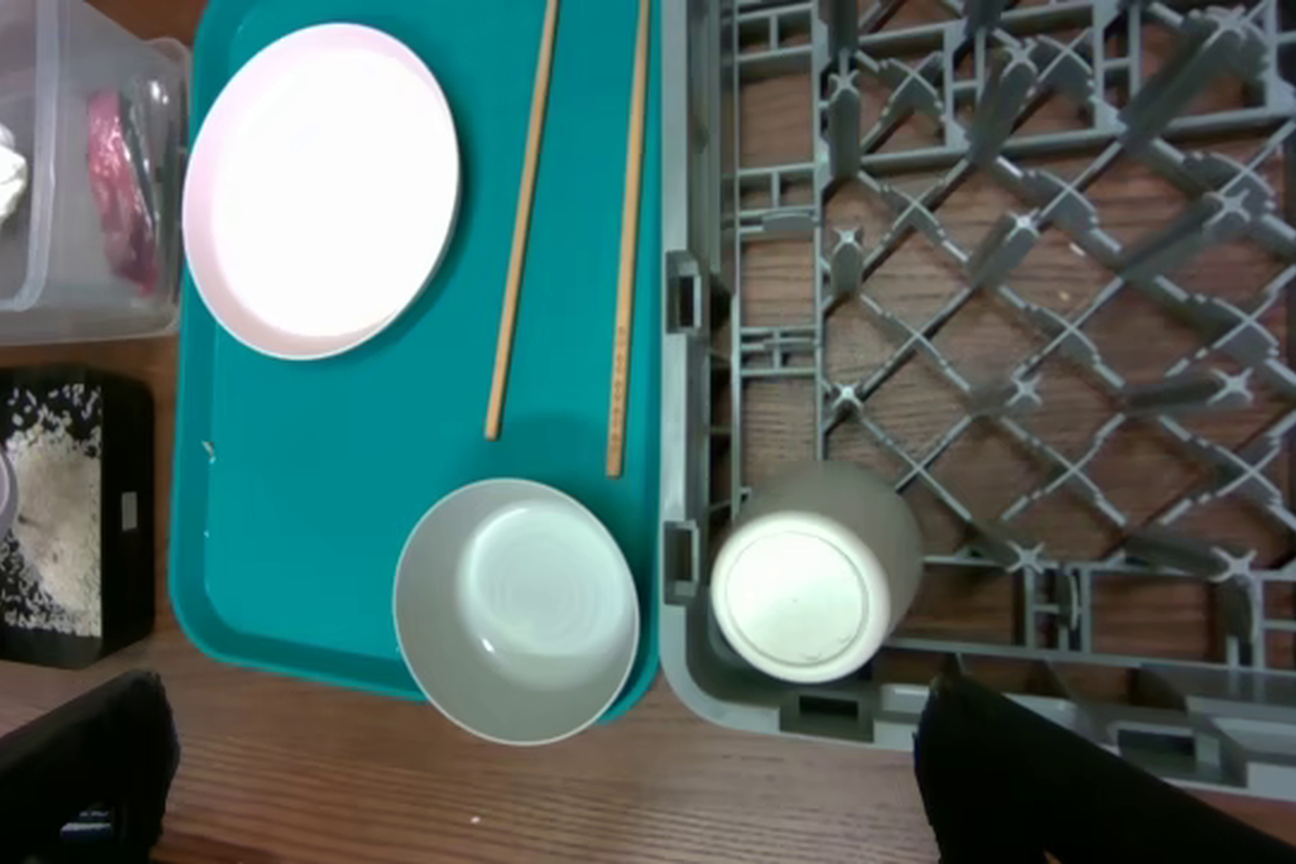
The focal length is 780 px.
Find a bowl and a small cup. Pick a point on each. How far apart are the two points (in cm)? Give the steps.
Bowl: pixel (514, 584), depth ~ 39.2 cm
Small cup: pixel (819, 565), depth ~ 23.9 cm
Offset across the image ~ 10.6 cm
Depth offset = 39.2 - 23.9 = 15.3 cm
Distance = sqrt(offset across the image**2 + depth offset**2) = sqrt(10.6**2 + 15.3**2) = 18.6 cm
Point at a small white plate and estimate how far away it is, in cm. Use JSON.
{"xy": [322, 169], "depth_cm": 44.4}
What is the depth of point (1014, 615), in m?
0.32
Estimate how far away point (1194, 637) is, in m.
0.29
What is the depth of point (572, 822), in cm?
38.7
